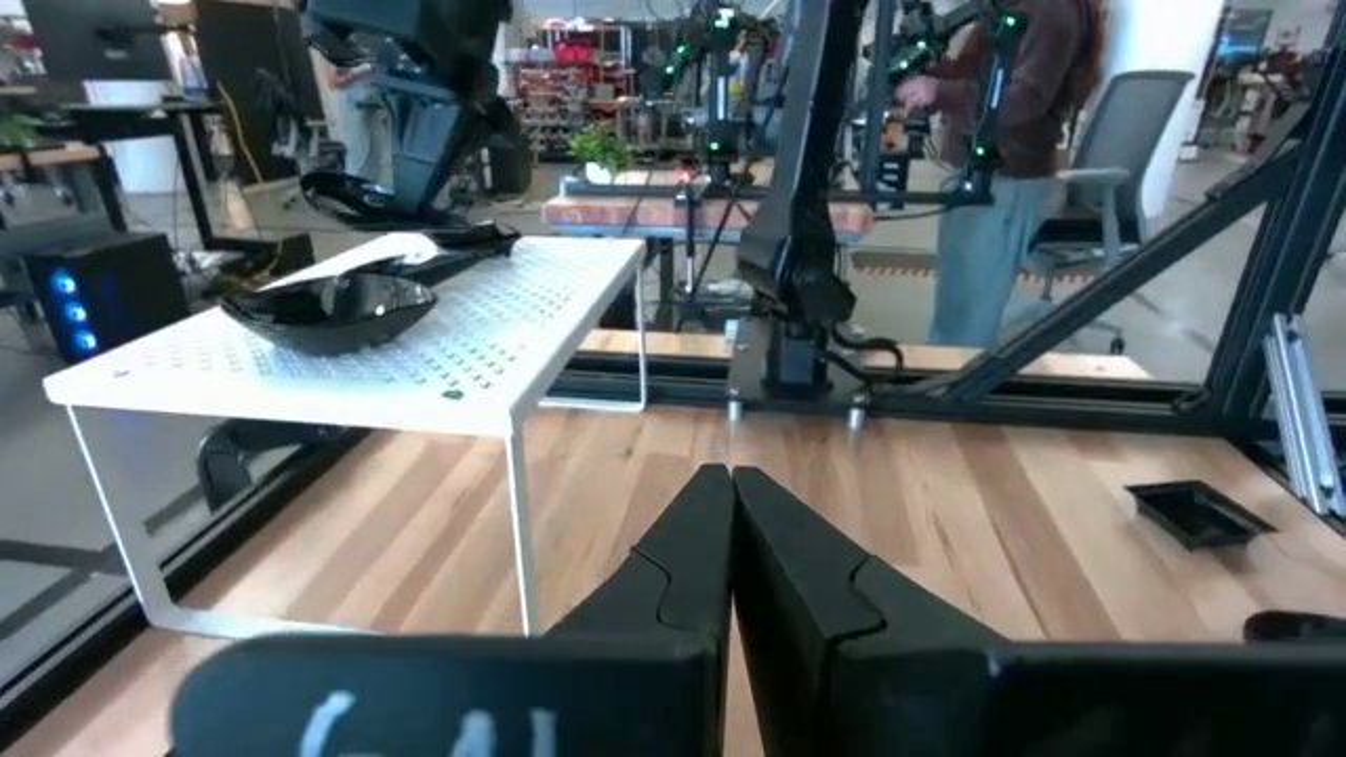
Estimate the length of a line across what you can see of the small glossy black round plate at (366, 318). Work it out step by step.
Physical size ≈ 9.0 cm
Opposite edges: (251, 330), (437, 297)
Size in the image = √((437 - 251)² + (330 - 297)²) = 189 px
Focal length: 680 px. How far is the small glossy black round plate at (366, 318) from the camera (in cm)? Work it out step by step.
Depth = focal length × physical size / size in the image = 680 × 9.0 / 189 = 32.4 cm
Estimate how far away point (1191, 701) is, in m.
0.036
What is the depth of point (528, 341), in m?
0.362
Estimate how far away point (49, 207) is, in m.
3.278
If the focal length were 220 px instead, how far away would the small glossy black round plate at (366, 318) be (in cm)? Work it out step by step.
Depth = focal length × physical size / size in the image = 220 × 9.0 / 189 = 10.5 cm
